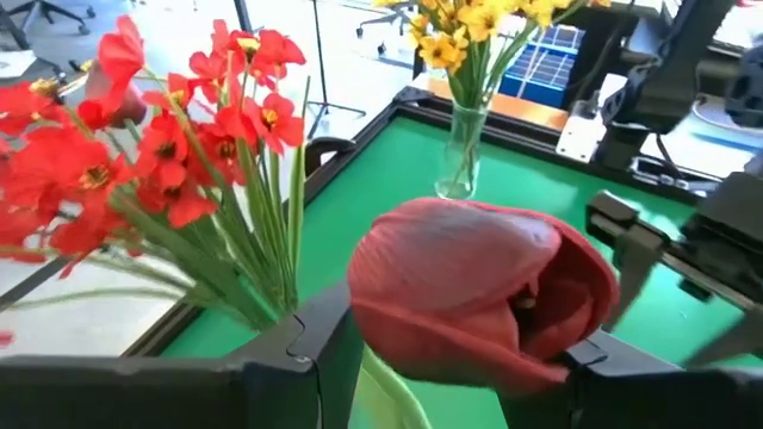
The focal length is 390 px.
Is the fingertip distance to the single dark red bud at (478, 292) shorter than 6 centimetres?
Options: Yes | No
Yes
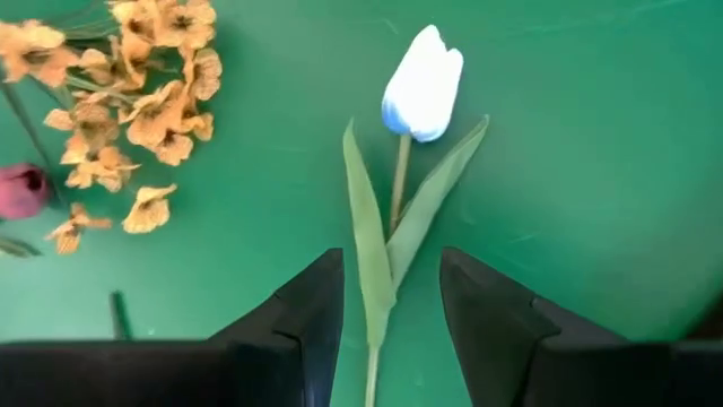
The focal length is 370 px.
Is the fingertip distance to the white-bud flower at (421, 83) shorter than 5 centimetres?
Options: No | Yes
No
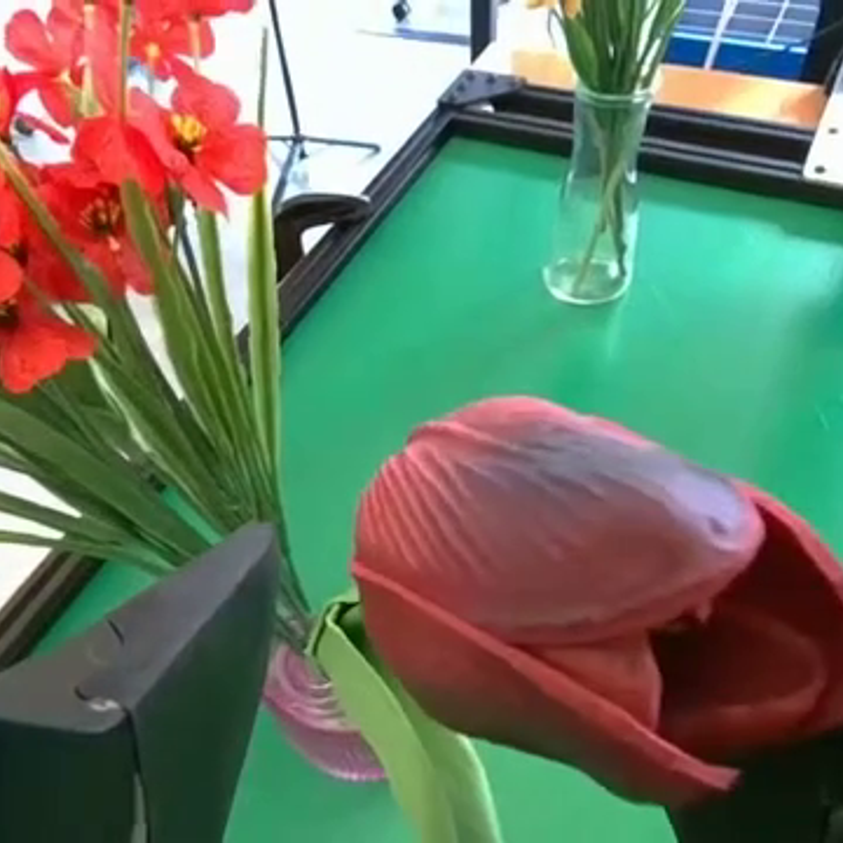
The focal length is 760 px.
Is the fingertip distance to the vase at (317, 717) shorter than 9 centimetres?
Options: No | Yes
No
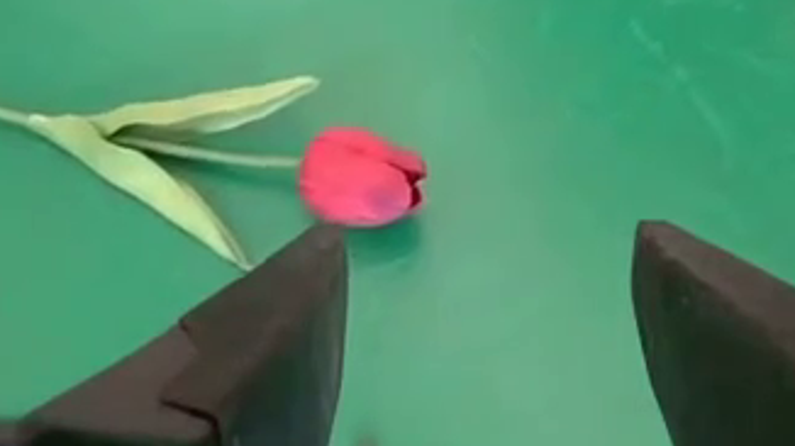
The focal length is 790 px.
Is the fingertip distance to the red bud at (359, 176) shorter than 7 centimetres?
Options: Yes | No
No
